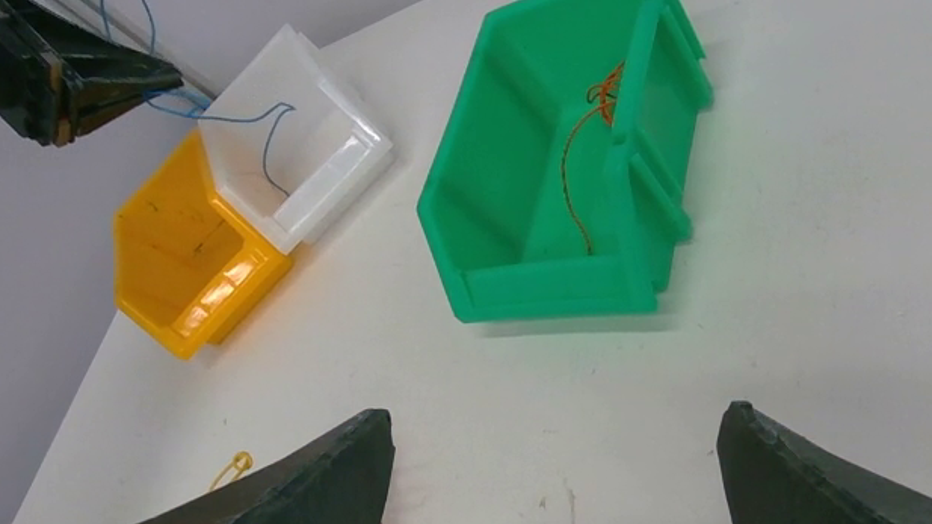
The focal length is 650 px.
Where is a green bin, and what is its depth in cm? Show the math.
Pixel: (601, 24)
Endpoints: (440, 147), (691, 147)
Apparent size = 691 - 440 = 251 px
Physical size ≈ 13.5 cm
Depth = focal length * physical size / apparent size = 650 * 13.5 / 251 = 35.0 cm
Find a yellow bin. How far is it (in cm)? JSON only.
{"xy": [198, 263], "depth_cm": 62.4}
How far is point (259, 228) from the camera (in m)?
0.494
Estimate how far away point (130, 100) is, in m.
0.449
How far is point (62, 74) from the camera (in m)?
0.398
